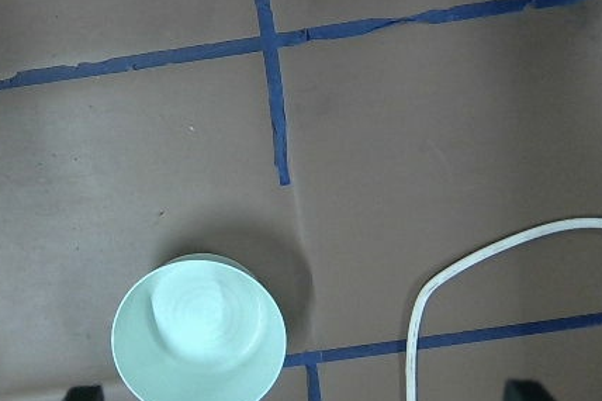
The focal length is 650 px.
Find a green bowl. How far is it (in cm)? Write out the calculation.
Location: (200, 338)
Opposite edges: (139, 281), (257, 400)
Apparent size = √((257 - 139)² + (400 - 281)²) = 168 px
True size ≈ 11.8 cm
Depth = focal length × true size / apparent size = 650 × 11.8 / 168 = 45.7 cm
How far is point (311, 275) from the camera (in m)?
0.478
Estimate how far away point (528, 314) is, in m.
0.484
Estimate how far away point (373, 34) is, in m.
0.440
